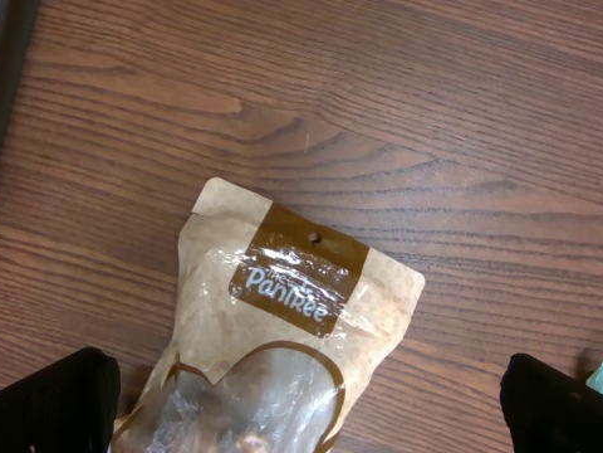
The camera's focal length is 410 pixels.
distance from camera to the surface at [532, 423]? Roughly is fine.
Approx. 8 centimetres.

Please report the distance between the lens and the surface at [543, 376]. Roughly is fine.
Approx. 8 centimetres.

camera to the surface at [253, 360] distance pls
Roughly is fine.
Approx. 24 centimetres.

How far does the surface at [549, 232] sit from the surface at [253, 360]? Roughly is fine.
Approx. 21 centimetres.

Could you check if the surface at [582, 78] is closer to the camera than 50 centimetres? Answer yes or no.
Yes.

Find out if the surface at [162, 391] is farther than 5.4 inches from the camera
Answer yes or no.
Yes.

